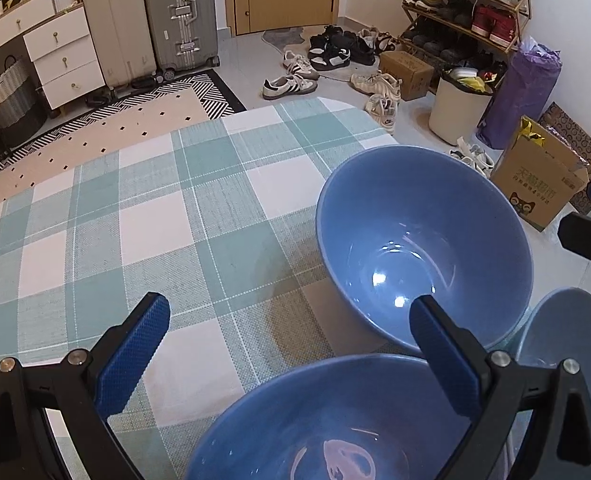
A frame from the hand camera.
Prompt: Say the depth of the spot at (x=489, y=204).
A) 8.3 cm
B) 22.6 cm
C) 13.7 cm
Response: B

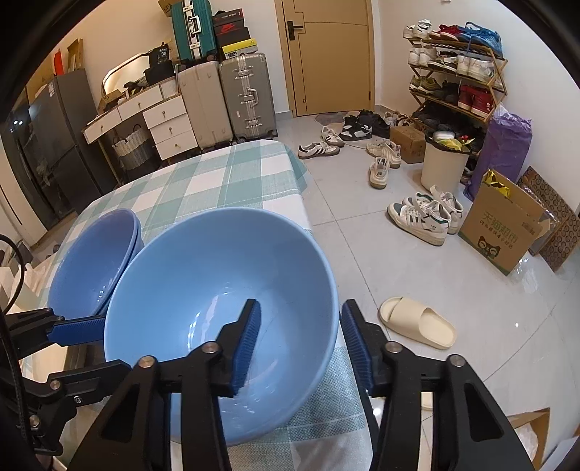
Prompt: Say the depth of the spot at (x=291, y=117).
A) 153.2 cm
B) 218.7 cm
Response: B

